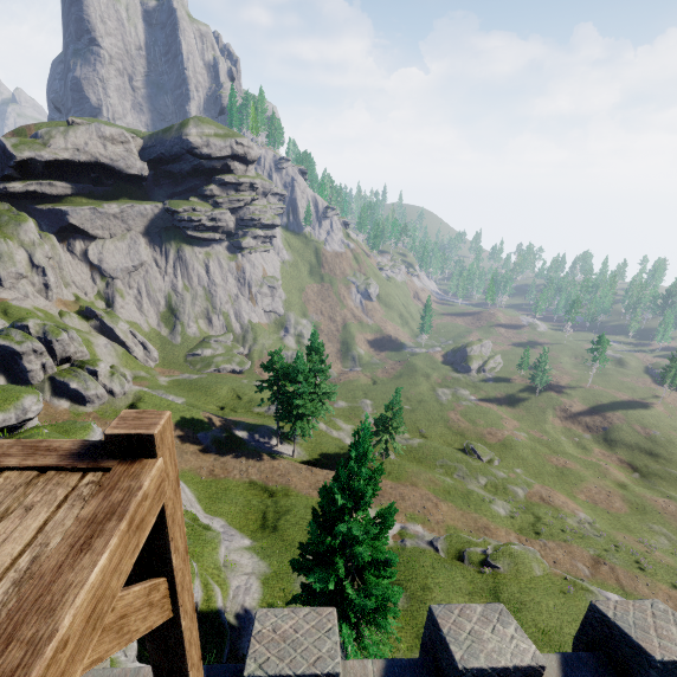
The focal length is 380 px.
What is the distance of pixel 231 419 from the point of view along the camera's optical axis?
47222mm

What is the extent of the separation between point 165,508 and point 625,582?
45.9m

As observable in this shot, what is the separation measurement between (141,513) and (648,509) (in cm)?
6462

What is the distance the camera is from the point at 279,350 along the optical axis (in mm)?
40720

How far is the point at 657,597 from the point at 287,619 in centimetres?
4275

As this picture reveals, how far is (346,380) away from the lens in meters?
75.9

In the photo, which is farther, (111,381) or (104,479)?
(111,381)

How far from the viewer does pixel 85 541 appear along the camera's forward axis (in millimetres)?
1864

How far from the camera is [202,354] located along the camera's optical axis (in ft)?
233

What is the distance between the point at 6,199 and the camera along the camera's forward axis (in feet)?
211

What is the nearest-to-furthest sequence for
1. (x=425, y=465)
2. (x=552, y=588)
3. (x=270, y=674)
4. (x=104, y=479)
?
1. (x=104, y=479)
2. (x=270, y=674)
3. (x=552, y=588)
4. (x=425, y=465)

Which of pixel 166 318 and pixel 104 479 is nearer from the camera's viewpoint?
pixel 104 479

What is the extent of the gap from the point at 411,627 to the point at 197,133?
8209 cm

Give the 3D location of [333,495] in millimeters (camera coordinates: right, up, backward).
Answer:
(-205, -5955, -14302)

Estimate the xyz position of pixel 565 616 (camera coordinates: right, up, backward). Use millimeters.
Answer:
(14702, -18049, -24406)

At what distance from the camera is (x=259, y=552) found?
27.0m

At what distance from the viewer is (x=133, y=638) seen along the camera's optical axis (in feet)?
7.57

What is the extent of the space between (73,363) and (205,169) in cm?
5020

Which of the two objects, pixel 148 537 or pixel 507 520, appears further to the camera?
pixel 507 520

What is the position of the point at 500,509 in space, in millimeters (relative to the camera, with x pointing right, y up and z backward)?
(17386, -18478, -40591)

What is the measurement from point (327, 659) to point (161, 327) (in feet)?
247

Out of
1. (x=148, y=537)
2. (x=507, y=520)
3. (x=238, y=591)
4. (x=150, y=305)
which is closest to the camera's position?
(x=148, y=537)

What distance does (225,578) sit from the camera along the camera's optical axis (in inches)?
825
